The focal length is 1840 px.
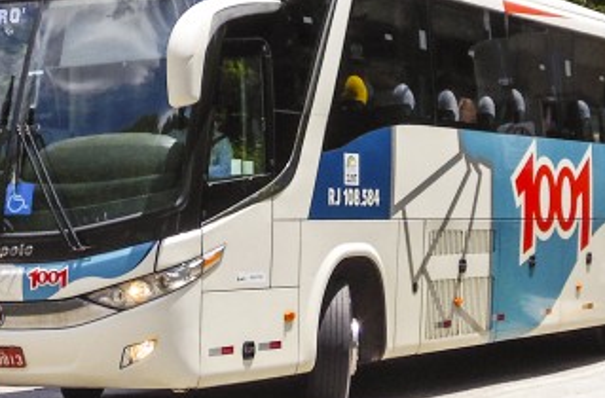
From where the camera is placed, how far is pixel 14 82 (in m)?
11.8

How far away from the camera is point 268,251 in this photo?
12090 mm

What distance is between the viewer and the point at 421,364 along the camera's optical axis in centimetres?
1815

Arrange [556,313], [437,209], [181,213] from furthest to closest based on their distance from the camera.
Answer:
[556,313], [437,209], [181,213]

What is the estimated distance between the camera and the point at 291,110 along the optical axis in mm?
12262

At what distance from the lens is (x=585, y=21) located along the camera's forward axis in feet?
58.7

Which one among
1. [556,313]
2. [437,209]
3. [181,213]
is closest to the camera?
[181,213]

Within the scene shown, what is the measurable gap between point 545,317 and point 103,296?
21.0 ft

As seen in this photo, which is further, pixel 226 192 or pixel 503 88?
pixel 503 88

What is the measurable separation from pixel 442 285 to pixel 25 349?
13.7ft

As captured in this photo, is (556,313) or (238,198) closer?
(238,198)

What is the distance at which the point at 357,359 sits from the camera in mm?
13375

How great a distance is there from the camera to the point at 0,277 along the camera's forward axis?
453 inches

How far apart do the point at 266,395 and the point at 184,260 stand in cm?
356

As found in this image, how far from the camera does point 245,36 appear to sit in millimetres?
11966

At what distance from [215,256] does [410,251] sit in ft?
8.92

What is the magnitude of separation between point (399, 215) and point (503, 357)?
5854 millimetres

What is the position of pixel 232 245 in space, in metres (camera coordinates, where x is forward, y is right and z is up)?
(11.76, -0.45, -0.30)

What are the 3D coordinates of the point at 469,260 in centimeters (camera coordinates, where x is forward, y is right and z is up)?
(1504, 136, -50)

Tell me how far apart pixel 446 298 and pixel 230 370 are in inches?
127

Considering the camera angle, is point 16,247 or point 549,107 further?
point 549,107

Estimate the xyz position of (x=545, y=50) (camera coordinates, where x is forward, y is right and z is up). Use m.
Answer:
(16.72, 2.21, 1.35)

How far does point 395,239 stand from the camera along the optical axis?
13.7 metres
